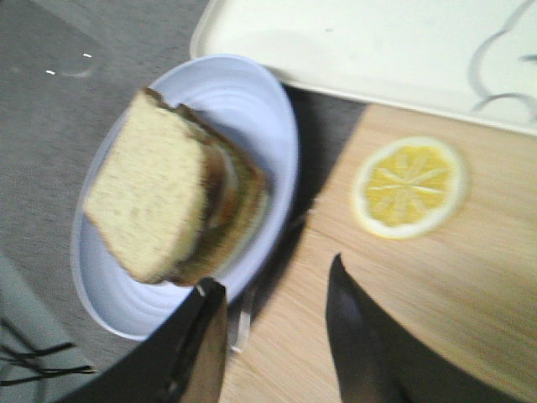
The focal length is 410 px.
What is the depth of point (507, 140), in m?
0.206
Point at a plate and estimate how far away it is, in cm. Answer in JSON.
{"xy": [236, 94], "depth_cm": 32.9}
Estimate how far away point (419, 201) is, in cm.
21.8
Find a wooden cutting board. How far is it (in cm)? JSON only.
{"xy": [457, 285], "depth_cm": 20.0}
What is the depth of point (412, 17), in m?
0.270
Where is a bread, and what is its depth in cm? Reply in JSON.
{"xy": [176, 199], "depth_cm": 26.6}
